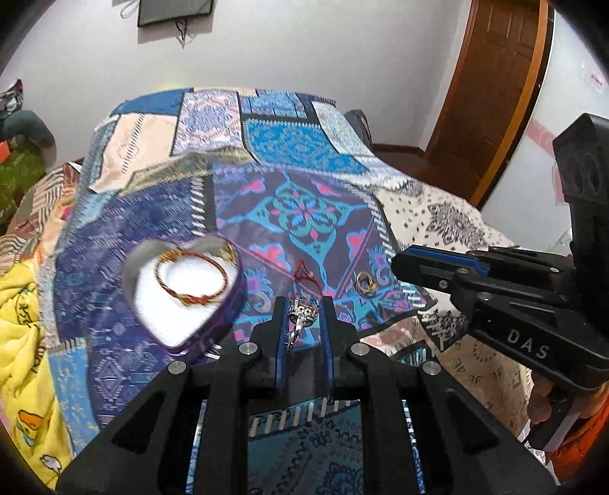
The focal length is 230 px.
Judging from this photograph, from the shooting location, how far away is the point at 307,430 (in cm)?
12.0

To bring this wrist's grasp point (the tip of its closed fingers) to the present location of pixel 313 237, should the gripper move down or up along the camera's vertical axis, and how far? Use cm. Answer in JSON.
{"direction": "up", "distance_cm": 4.2}

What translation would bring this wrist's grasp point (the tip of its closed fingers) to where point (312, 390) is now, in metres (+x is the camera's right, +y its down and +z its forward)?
(0.005, 0.068, 0.012)

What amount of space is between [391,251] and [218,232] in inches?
7.44

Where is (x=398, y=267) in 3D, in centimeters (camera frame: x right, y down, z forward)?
(5.7, 1.4, 13.5)

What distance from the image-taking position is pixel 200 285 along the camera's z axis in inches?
6.36

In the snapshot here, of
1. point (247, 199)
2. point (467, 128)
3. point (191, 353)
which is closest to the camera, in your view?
point (191, 353)

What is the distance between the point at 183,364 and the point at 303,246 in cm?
16.7

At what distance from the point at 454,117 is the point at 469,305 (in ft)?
6.946

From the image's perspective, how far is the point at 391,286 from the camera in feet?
0.761

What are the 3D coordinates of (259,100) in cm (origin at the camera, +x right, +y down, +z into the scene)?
(-13.5, -42.5, 58.1)

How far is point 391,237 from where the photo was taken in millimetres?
266

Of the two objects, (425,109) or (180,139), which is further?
(425,109)

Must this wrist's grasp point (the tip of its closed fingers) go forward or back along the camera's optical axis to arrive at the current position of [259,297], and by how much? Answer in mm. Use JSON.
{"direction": "forward", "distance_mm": 60}

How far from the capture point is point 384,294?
0.223 meters

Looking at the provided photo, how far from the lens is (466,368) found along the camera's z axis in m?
0.157

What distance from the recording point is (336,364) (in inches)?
2.87

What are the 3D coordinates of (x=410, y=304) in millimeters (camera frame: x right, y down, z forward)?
(107, 60, 216)

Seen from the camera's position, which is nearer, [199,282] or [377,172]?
[199,282]

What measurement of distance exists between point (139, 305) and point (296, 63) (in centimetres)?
145.7

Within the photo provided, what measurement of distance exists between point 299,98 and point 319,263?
637mm

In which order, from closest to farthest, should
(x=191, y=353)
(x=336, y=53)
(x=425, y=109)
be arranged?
(x=191, y=353)
(x=336, y=53)
(x=425, y=109)

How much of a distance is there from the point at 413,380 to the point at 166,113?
681 mm

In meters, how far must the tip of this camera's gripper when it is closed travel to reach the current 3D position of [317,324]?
0.057

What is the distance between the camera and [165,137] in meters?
0.429

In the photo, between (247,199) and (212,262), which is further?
(247,199)

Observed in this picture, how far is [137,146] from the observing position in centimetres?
38.4
